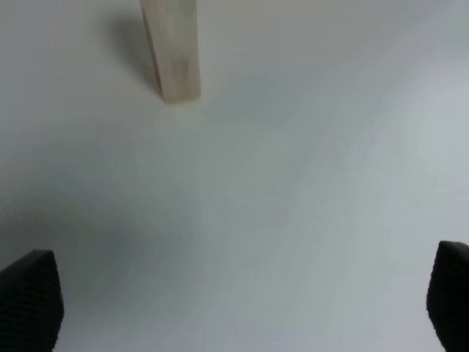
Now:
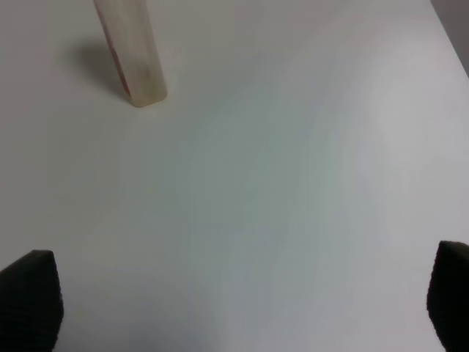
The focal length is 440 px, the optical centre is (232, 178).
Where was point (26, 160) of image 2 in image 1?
[45, 146]
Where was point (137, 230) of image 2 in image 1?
[148, 250]
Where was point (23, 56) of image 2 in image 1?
[54, 15]
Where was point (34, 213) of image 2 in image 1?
[48, 209]
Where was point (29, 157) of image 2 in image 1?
[49, 142]
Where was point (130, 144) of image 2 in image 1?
[154, 146]
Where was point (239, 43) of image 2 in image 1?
[287, 43]
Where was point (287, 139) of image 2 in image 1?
[318, 172]
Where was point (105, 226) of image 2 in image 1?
[116, 238]
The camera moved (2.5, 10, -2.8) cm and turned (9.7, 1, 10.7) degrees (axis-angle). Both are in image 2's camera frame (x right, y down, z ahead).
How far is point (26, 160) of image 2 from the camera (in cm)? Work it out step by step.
In image 1: (45, 146)
Lens distortion: small
Corrected for the turn = (45, 146) rotated by (-9.7, -1, -10.7) degrees = (38, 257)
Shift in y = 257 - 160 = 97 px
Pixels from centre = 257 - 178 = 79 px
Depth = (focal length * move down - pixels from centre * move ahead) / shift = (440 * 10 - 79 * (-2.8)) / 97 = (4400 - (-221.2)) / 97 = 4621.2 / 97 = 47.6 cm
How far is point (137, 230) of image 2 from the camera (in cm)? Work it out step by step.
In image 1: (148, 250)
Lens distortion: small
Corrected for the turn = (148, 250) rotated by (-9.7, -1, -10.7) degrees = (159, 346)
Shift in y = 346 - 230 = 116 px
Pixels from centre = 346 - 178 = 168 px
Depth = (focal length * move down - pixels from centre * move ahead) / shift = (440 * 10 - 168 * (-2.8)) / 116 = (4400 - (-470.4)) / 116 = 4870.4 / 116 = 42.0 cm
